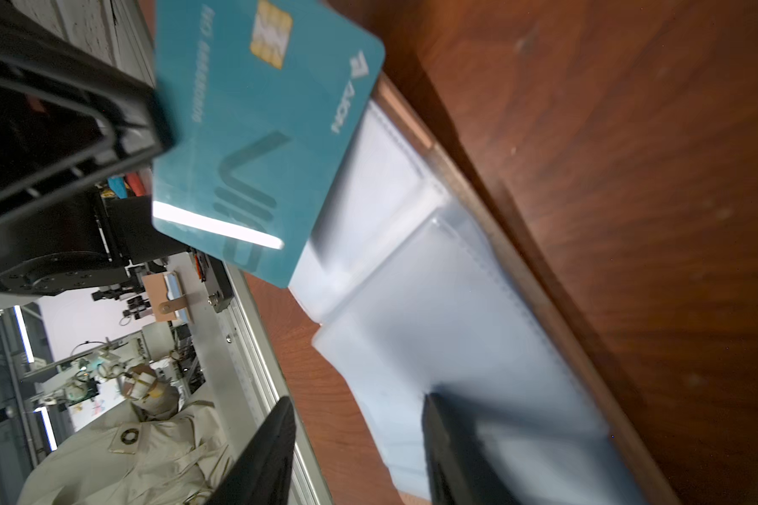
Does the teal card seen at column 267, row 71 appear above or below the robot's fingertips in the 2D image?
In the 2D image, the teal card seen at column 267, row 71 is above the robot's fingertips.
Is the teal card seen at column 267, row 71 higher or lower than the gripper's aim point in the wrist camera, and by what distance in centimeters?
It's 9 centimetres up.
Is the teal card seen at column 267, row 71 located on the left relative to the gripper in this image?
yep
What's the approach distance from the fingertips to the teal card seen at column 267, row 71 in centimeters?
The teal card seen at column 267, row 71: 2 centimetres.
